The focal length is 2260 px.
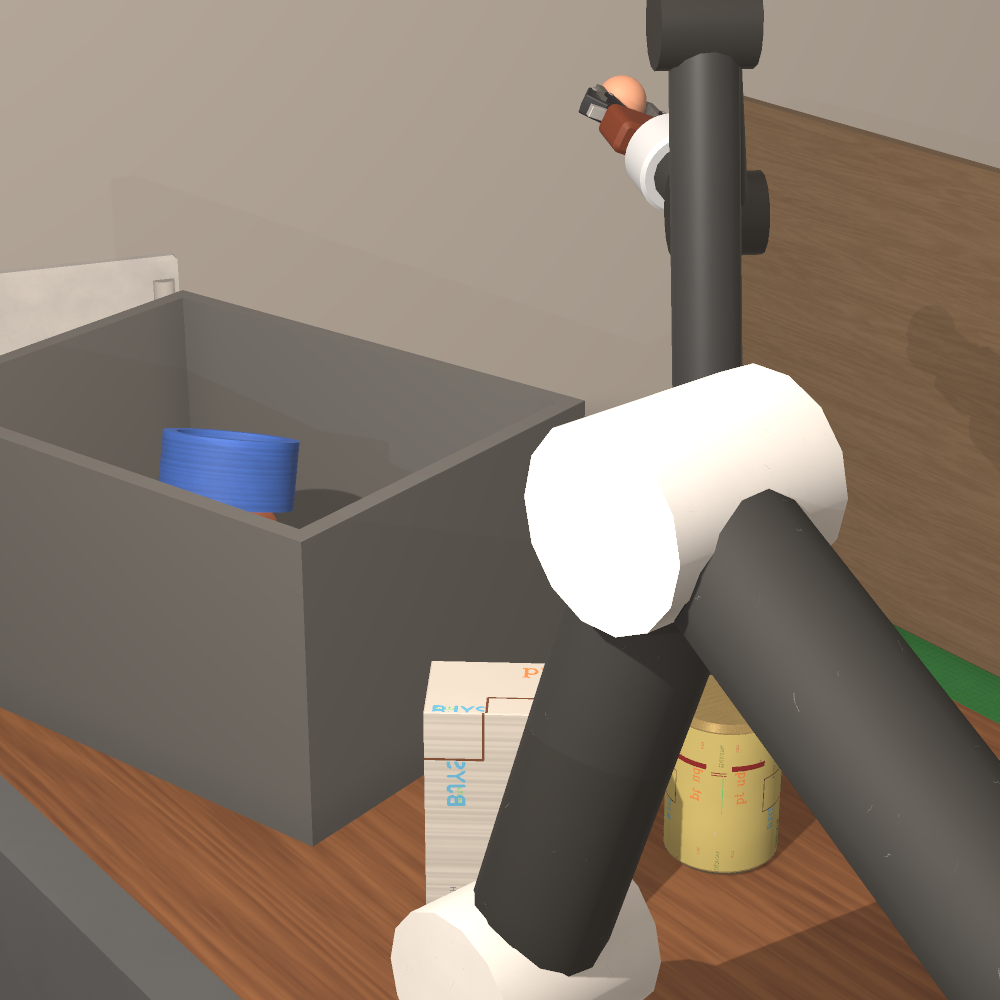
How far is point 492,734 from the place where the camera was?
1298mm

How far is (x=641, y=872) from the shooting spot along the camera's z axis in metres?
1.453

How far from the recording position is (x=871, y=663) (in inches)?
34.79

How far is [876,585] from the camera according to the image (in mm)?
3853

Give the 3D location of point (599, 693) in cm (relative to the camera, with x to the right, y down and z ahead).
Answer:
(4.4, 8.5, 99.6)

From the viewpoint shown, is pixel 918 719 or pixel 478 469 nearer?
pixel 918 719

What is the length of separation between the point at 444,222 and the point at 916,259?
1155 millimetres

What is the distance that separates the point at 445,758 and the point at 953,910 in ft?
1.669

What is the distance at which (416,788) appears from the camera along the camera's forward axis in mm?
1547

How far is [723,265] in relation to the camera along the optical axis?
1479 mm

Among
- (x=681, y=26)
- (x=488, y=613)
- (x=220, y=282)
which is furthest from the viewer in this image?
(x=220, y=282)

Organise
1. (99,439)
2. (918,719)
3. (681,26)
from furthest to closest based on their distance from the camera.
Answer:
1. (99,439)
2. (681,26)
3. (918,719)

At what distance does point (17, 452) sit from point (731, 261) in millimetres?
498

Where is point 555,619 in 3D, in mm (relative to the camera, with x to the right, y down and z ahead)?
(40, 87, 1651)

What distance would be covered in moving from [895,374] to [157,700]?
235.5 cm

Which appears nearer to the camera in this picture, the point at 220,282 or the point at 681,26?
the point at 681,26

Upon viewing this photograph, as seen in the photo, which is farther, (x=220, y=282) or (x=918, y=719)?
(x=220, y=282)

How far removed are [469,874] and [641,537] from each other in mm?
472

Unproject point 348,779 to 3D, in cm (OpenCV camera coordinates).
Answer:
(-10.0, 18.4, 149.4)

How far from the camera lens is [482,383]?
1.645 m

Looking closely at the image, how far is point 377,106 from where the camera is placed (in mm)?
4297

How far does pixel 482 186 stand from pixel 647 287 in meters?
0.438

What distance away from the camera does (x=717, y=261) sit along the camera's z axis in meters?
1.477
